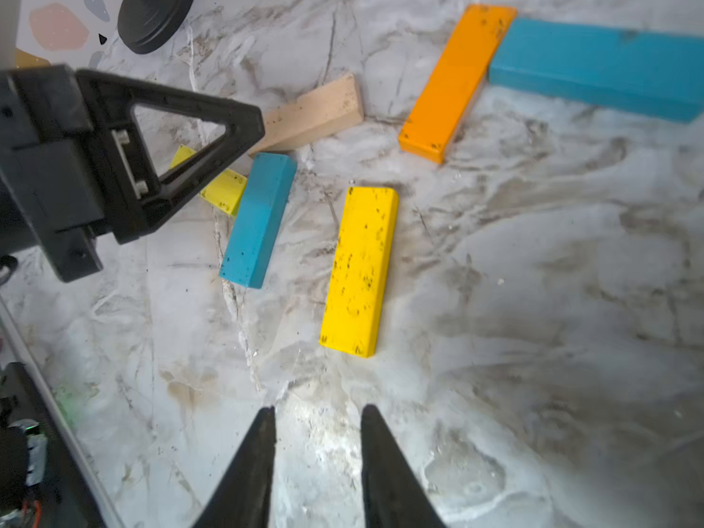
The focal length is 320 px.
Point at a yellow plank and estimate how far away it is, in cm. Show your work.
Position in the image: (357, 271)
Edges: (346, 352), (373, 187)
Apparent size = sqrt((373 - 346)**2 + (352 - 187)**2) = 167 px
Real size ~ 9.0 cm
Distance from the camera = focal length * real size / apparent size = 320 * 9.0 / 167 = 17.2 cm
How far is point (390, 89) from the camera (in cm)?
21.5
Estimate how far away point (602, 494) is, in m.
0.130
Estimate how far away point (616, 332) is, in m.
0.139
